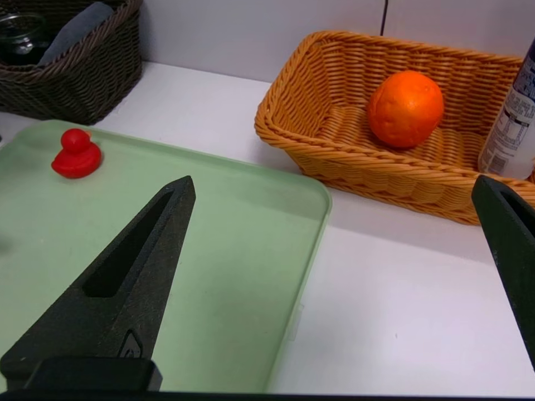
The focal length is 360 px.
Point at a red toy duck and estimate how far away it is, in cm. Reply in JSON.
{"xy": [78, 159], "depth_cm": 37.9}
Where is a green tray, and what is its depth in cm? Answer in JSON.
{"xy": [39, 219], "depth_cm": 35.6}
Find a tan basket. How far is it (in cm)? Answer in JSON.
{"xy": [311, 120], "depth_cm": 40.6}
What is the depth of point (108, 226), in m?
0.349
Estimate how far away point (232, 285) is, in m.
0.309
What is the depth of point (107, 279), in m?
0.081
